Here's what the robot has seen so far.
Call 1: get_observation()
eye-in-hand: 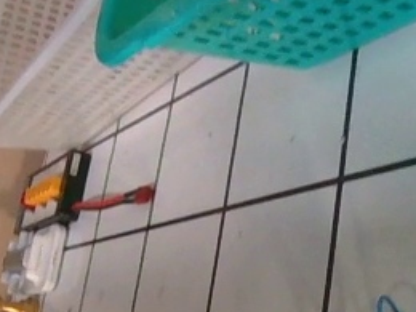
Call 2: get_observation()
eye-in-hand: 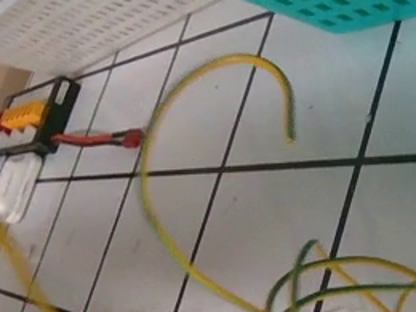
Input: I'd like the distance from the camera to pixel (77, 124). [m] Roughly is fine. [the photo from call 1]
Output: 0.56 metres
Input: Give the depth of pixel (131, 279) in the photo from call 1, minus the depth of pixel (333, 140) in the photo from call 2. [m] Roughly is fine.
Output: 0.17 metres
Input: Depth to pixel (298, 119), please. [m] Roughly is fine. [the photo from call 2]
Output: 0.32 metres
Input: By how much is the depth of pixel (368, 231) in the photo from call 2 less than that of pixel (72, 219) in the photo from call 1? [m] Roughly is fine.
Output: 0.35 metres
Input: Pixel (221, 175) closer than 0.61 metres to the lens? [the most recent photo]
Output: yep
